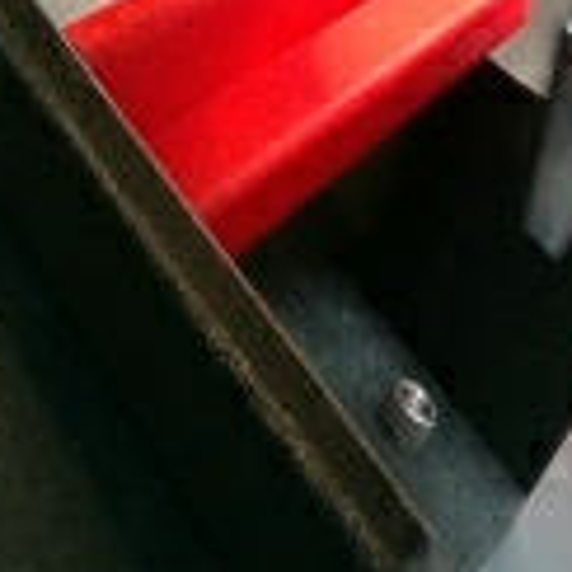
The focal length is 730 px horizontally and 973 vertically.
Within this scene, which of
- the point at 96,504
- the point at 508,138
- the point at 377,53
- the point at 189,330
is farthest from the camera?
the point at 508,138

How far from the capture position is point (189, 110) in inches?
4.48

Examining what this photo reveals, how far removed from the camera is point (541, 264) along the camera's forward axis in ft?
0.477

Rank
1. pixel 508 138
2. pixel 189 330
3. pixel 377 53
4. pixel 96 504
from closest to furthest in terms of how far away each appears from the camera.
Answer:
pixel 189 330 < pixel 96 504 < pixel 377 53 < pixel 508 138

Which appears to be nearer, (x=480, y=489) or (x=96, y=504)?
(x=96, y=504)

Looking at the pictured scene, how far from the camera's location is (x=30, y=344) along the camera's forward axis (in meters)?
0.110

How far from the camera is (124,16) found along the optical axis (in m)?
0.104

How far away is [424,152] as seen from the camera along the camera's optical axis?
0.520ft

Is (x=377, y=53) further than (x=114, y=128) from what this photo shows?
Yes

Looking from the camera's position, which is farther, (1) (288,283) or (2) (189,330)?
(1) (288,283)

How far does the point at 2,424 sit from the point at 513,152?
102 millimetres

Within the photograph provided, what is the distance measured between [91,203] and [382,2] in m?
0.067

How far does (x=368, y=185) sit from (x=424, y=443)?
48 millimetres

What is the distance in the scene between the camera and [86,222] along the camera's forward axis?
0.088 m

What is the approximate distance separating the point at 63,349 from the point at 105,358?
12 mm

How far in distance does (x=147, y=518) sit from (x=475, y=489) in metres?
0.066

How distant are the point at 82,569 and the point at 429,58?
82 millimetres

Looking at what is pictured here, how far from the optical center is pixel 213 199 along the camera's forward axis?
0.109 metres

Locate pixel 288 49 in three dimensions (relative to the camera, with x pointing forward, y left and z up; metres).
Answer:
(0.121, 0.000, 0.030)

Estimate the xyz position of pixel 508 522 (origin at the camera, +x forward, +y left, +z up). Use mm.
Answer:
(142, -43, -34)

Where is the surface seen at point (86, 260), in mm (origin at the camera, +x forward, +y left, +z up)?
(94, 25, 3)

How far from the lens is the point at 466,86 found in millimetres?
152

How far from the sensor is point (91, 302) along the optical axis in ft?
0.329
